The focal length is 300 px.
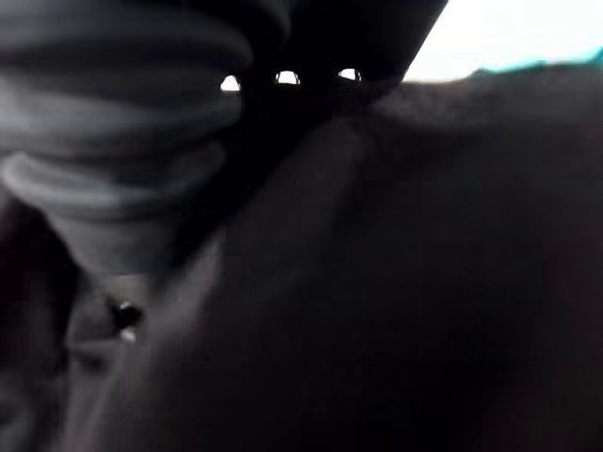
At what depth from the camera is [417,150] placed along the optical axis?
7.4 cm

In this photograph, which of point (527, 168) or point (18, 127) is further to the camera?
point (527, 168)

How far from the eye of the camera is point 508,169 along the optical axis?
8.7 centimetres

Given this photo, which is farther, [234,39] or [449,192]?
[449,192]

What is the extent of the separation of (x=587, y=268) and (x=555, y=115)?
0.041m

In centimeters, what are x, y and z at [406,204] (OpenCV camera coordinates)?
(3.3, -0.9, 8.1)

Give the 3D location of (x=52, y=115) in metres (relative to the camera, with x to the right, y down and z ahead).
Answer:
(-0.047, -0.025, 0.061)

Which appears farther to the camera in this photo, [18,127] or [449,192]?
[449,192]

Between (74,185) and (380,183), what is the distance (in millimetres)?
73

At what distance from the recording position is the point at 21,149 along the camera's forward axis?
0.068 m

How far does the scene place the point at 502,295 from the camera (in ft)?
0.188

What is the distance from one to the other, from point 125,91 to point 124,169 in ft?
0.055

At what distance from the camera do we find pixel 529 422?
0.048 metres

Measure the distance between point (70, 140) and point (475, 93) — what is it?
0.096 metres

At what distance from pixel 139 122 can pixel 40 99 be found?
0.019 metres

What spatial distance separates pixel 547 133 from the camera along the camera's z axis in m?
0.072

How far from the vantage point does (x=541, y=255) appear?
0.060 meters

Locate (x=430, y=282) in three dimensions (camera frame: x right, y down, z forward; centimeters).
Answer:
(3.9, 1.2, 8.0)

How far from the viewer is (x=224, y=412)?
7.7 cm

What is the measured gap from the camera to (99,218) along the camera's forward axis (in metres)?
0.073
